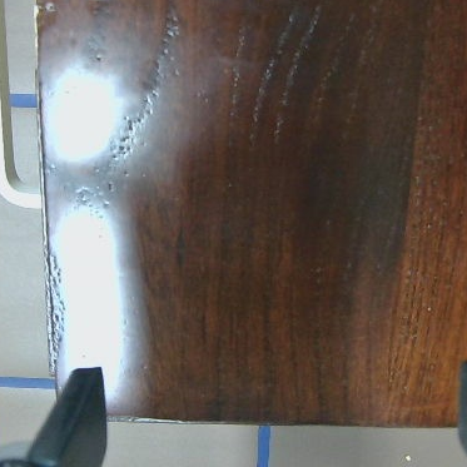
planar gripper move to the white handle - 11.7 cm left, 3.3 cm up
